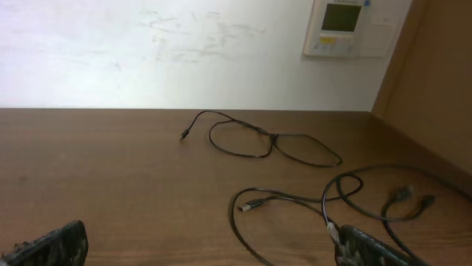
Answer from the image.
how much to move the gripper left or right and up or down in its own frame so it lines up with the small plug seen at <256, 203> right: 0.057m, then down: 0.152m
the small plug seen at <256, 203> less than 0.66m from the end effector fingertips yep
